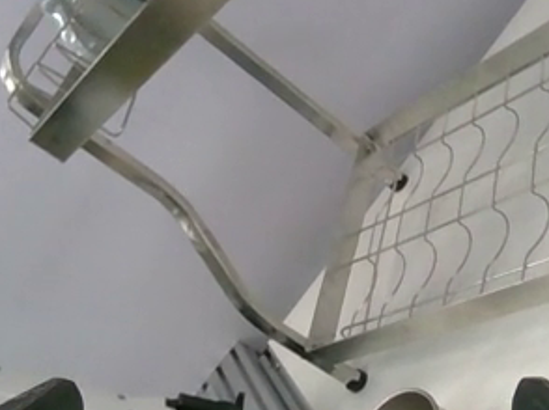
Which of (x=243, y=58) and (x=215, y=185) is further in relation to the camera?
(x=215, y=185)

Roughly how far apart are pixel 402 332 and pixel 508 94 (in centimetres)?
27.2

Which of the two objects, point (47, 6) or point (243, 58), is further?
point (243, 58)

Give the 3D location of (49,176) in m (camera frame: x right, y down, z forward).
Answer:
(-0.249, -0.030, 0.836)

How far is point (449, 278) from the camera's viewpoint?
61.7cm

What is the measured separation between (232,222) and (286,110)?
149mm

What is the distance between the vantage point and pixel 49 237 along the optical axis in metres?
0.852

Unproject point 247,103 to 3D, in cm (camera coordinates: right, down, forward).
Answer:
(-3.0, -11.6, 87.2)

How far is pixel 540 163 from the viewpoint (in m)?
0.602

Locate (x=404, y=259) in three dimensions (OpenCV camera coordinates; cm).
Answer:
(12.5, 5.3, 69.5)

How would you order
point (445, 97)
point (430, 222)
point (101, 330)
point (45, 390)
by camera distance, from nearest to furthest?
point (45, 390) → point (430, 222) → point (445, 97) → point (101, 330)

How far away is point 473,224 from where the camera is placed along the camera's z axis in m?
0.630

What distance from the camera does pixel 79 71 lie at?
1.656 ft

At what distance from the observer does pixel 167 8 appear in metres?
0.419

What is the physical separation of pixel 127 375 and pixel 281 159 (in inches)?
13.11

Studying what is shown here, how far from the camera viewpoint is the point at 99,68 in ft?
1.537

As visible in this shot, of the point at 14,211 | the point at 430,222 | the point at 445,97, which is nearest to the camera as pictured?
the point at 430,222

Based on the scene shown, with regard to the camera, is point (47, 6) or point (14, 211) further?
point (14, 211)

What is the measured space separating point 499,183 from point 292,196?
0.331 meters

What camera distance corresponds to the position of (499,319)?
594 millimetres

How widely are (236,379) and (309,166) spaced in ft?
0.912

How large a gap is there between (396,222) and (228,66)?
271 mm

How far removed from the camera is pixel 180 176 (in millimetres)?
873
